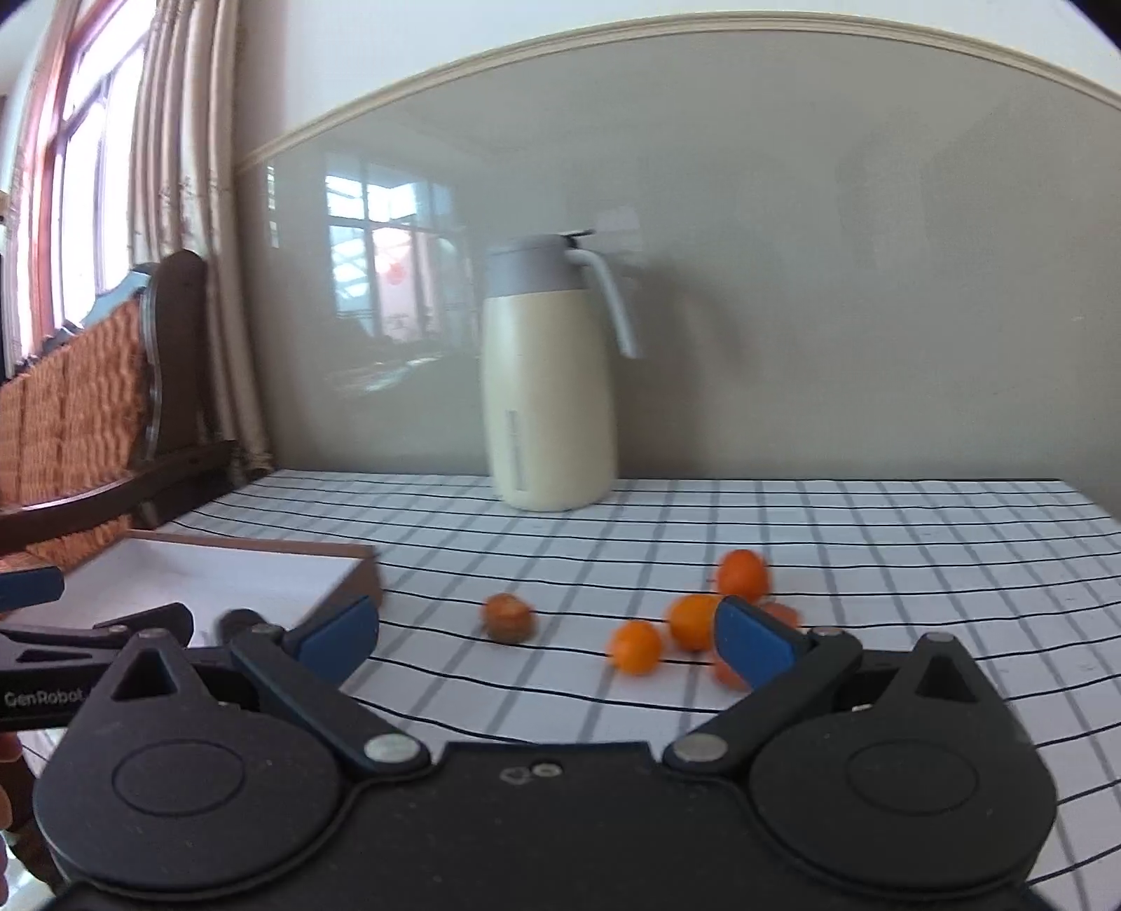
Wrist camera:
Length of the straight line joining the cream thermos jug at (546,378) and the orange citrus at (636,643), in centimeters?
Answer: Approximately 28.8 centimeters
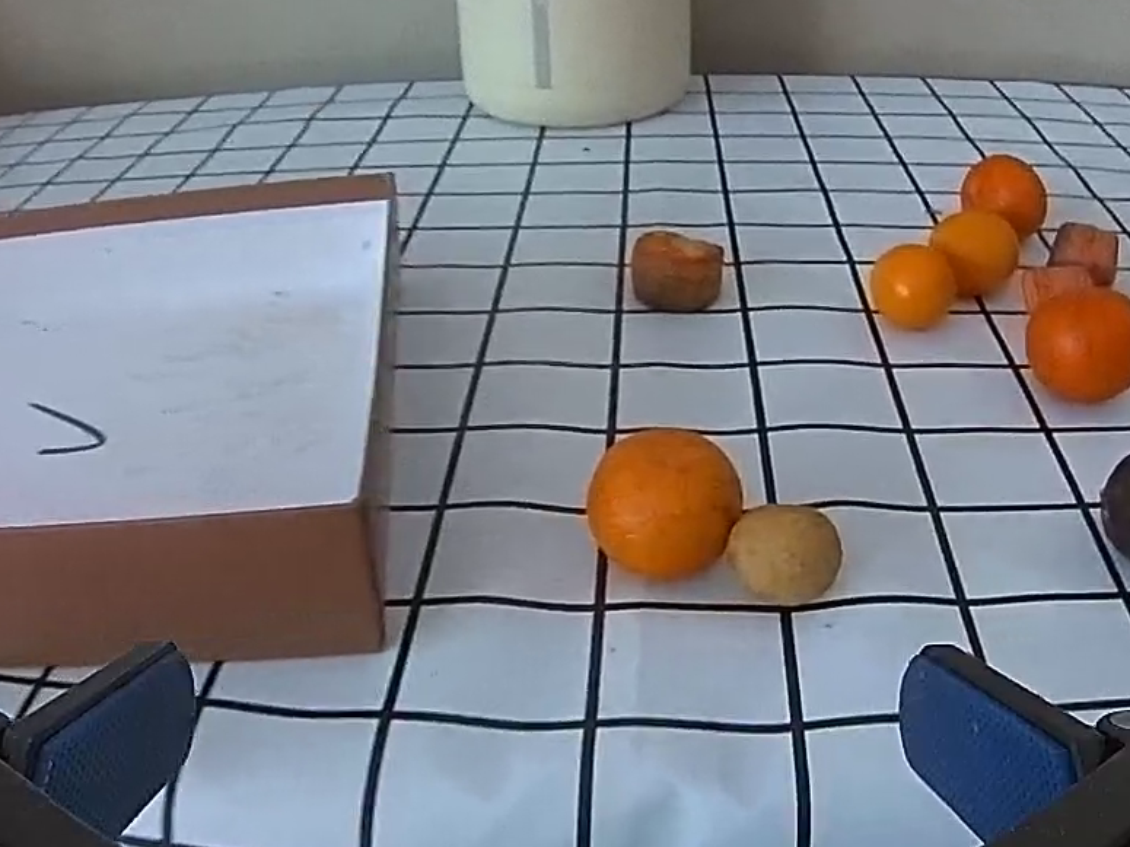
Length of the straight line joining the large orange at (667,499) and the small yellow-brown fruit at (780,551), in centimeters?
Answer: Approximately 3.1 centimeters
